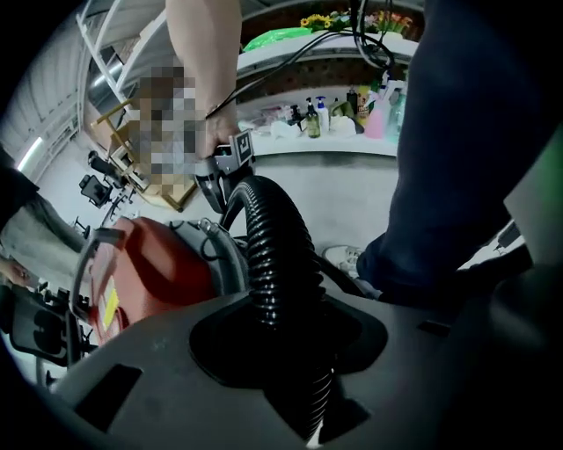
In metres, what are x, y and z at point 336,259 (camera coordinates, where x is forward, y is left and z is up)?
(0.413, -0.166, -0.113)

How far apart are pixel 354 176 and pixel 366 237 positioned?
1.156 ft

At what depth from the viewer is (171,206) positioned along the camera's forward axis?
776 mm

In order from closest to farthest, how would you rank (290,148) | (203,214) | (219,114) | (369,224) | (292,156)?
(219,114) → (369,224) → (290,148) → (203,214) → (292,156)

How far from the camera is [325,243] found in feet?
1.610

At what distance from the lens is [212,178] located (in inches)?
9.25

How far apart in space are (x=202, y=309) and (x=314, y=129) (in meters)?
0.698

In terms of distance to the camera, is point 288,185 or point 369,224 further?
point 288,185

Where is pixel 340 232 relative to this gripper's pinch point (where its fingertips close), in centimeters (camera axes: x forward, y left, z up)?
(39.0, -20.8, 2.5)

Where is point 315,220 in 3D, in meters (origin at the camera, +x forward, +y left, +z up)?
(0.550, -0.124, 0.021)

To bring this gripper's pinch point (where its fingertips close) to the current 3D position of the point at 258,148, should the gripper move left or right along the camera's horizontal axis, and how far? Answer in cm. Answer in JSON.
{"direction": "left", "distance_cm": 15.8}

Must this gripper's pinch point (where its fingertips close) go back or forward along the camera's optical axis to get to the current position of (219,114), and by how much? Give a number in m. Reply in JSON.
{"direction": "forward", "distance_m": 0.049}

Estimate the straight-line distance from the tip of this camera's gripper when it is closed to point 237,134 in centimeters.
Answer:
23.3

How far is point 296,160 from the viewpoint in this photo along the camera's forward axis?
2.569 feet

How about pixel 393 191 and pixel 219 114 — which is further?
pixel 393 191

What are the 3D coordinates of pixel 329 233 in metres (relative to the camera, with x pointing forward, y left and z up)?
(0.508, -0.171, -0.032)

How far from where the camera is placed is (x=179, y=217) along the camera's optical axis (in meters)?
0.743

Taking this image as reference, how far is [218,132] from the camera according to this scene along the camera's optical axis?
0.178m

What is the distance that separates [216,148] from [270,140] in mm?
550

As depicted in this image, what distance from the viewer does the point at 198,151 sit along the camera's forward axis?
189 millimetres

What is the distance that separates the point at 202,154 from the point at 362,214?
0.577 m

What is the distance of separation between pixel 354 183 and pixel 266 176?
0.490 meters

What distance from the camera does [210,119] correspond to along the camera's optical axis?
16.3 centimetres

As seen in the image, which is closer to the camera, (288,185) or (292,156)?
(288,185)

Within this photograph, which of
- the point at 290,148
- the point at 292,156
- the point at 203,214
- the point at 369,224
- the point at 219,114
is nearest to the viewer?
the point at 219,114

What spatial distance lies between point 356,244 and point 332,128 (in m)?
0.547

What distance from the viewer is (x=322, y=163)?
722mm
